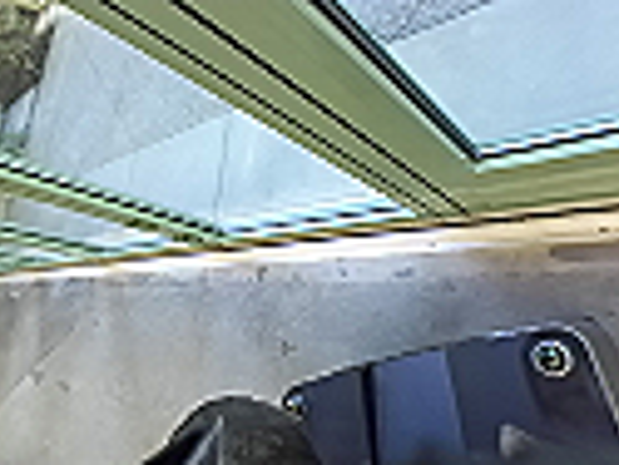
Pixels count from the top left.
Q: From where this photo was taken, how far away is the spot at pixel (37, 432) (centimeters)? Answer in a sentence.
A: From where the picture was taken, the spot at pixel (37, 432) is about 240.6 centimeters away.
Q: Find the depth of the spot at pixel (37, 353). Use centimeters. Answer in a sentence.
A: Along the camera's viewing axis, the spot at pixel (37, 353) is 267.8 centimeters out.
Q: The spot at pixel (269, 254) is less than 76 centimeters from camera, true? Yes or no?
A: no
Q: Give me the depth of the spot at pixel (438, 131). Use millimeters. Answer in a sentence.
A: Seen from the camera, the spot at pixel (438, 131) lies at a depth of 738 millimeters.
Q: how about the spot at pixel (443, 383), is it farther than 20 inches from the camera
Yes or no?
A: yes
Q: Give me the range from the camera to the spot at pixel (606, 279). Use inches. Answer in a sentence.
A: The range from the camera to the spot at pixel (606, 279) is 36.2 inches.
